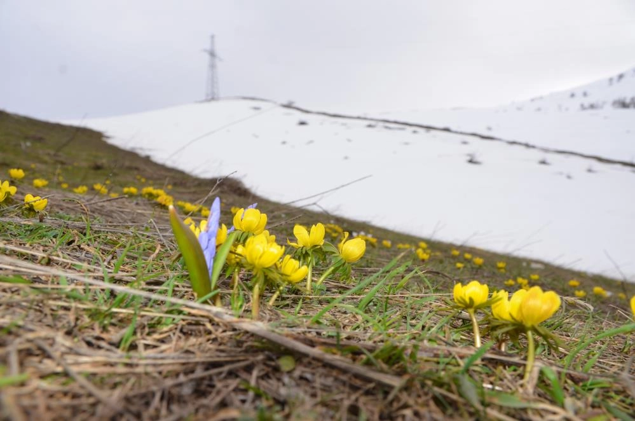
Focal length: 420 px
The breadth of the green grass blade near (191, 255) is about 1.4 cm.
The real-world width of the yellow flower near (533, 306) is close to 3.5 cm.
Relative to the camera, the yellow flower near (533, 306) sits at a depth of 28.6 cm.
